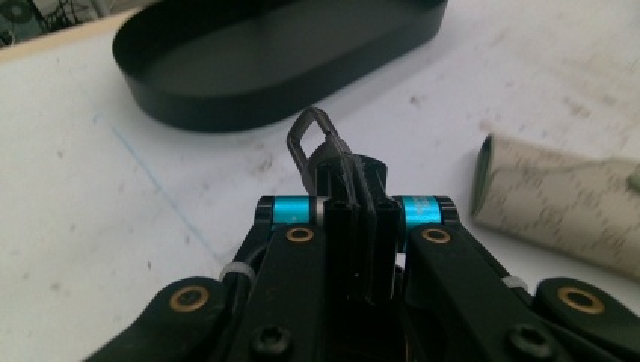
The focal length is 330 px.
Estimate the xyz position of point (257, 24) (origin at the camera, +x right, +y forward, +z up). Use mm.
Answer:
(-58, 300, 144)

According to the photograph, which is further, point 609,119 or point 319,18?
point 319,18

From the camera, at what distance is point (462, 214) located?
17.7cm

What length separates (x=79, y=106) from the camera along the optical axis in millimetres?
227

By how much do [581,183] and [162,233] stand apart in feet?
0.670

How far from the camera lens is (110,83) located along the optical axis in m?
0.245

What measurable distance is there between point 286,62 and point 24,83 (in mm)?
195

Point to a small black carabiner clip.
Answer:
(311,138)

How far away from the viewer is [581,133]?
0.724 ft

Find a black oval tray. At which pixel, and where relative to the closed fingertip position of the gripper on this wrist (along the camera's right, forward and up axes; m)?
[264, 61], offset (-0.054, 0.150, 0.104)

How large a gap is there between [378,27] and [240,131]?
177 mm

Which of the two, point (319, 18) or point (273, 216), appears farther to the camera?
point (319, 18)

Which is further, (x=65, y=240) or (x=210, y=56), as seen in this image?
(x=210, y=56)

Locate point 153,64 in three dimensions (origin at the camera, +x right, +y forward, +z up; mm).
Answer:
(-130, 253, 91)

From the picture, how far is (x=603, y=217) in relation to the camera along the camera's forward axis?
0.472 feet

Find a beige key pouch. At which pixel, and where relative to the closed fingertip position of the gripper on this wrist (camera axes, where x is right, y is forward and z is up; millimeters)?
(557, 216), offset (98, 34, -9)

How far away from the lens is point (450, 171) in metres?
0.197

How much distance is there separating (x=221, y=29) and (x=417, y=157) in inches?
8.29

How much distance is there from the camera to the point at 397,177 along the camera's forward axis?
0.193 metres

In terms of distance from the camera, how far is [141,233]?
166 mm
